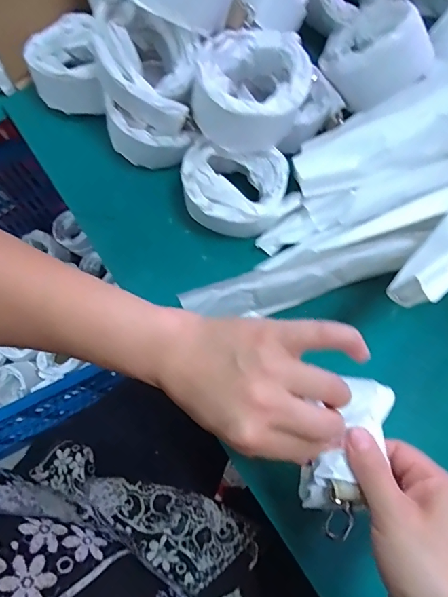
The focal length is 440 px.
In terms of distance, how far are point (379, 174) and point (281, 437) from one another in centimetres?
24.3

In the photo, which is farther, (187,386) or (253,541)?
(253,541)

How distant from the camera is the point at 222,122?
391 millimetres

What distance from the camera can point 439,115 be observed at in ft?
1.192

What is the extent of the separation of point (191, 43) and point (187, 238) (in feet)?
0.564

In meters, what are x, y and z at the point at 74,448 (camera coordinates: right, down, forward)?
(-0.153, 0.153, 0.448)

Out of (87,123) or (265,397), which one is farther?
(87,123)

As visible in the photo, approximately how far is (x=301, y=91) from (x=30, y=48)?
0.269 meters

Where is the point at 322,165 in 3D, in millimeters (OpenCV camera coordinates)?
(85, -114, 375)

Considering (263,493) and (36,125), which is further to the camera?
(36,125)

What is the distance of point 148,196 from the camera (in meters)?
0.451

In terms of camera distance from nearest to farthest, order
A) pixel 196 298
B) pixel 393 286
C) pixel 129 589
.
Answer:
1. pixel 129 589
2. pixel 393 286
3. pixel 196 298

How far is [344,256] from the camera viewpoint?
0.368 m

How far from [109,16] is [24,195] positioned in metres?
0.721

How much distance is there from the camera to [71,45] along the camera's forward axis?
0.455 metres

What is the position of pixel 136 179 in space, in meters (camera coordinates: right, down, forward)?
(-0.091, -0.125, 0.458)

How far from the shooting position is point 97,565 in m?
0.231

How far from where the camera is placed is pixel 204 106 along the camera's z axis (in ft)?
1.266

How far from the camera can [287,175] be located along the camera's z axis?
40.3 cm

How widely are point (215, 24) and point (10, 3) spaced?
0.717 feet

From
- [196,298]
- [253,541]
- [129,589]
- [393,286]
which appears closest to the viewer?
[129,589]

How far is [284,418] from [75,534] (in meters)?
0.131

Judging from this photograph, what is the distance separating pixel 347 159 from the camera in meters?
0.372
